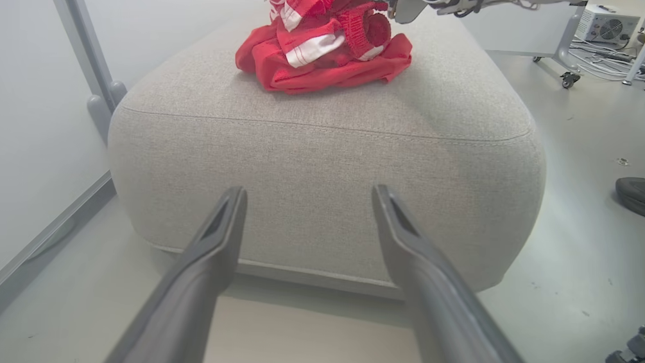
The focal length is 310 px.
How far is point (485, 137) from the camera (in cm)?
32.2
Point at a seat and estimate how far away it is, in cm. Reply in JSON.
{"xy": [321, 138], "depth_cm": 33.5}
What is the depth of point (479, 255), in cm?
36.6
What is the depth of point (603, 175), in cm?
79.5
